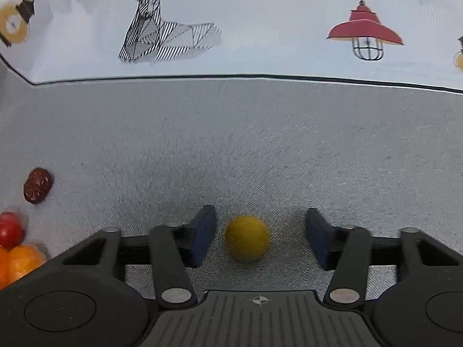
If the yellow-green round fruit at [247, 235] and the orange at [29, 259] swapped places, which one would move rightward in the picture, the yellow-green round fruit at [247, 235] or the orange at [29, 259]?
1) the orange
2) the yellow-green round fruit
1
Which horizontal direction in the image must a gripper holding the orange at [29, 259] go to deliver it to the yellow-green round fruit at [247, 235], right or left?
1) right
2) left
1
